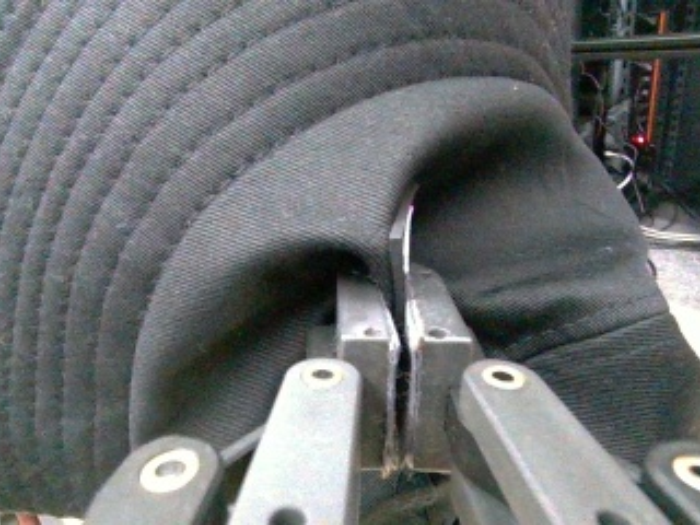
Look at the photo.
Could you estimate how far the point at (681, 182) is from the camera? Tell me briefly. The depth is 167.7 cm.
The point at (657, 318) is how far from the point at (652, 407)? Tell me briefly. roughly 1.8 cm
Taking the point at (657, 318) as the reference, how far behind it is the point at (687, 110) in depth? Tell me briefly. By about 149.2 cm.
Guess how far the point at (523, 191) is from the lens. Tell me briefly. I'd estimate 11.0 cm.
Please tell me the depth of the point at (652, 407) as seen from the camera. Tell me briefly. 9.7 cm from the camera.
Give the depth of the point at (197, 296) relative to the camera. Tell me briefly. About 8.7 cm.
